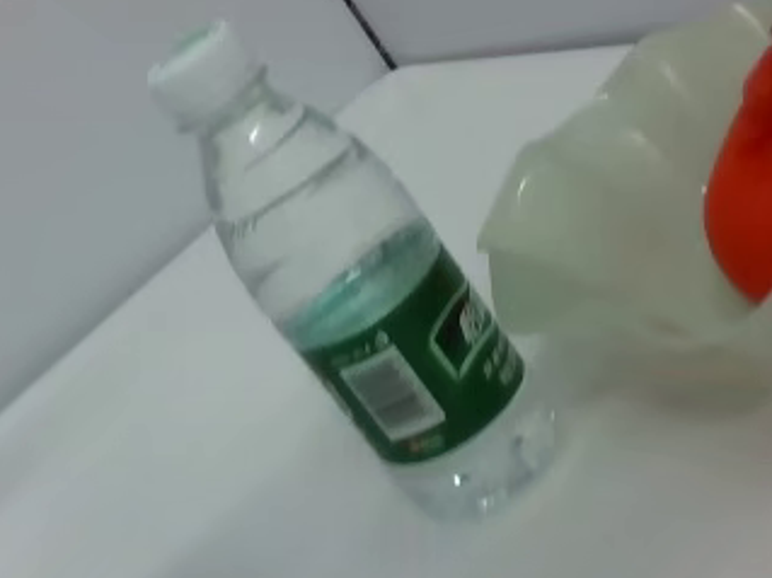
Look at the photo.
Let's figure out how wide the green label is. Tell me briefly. Maybe 2.2 inches.
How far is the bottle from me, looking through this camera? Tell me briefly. 17.4 inches from the camera.
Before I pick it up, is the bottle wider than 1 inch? yes
